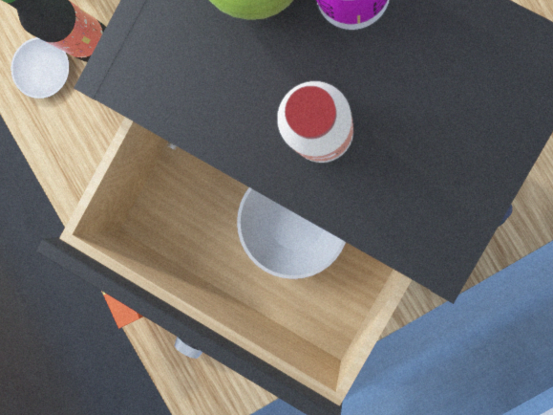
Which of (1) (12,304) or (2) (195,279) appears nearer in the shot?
(2) (195,279)

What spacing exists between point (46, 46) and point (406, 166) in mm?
921

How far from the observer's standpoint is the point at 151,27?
1.716ft

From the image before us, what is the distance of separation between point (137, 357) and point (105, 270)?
941 millimetres

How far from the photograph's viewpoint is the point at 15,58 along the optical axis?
1.22m

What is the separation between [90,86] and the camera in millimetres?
529

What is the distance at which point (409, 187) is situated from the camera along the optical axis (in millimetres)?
498

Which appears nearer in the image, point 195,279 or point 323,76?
point 323,76

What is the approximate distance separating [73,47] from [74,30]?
0.153ft

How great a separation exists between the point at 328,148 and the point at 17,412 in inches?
30.03

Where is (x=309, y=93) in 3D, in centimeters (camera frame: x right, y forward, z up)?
(1.9, 40.1, 6.6)

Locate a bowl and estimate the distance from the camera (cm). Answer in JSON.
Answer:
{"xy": [39, 68], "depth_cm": 124.0}

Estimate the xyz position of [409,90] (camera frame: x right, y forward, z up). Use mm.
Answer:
(96, 498, 85)

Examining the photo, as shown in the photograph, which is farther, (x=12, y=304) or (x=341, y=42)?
(x=12, y=304)

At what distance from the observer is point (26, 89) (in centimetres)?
122.4

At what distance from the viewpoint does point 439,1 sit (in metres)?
0.49

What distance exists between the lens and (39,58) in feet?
4.07

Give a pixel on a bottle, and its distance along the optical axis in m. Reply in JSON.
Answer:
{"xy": [52, 17], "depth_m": 1.024}

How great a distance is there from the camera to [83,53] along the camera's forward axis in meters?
1.17
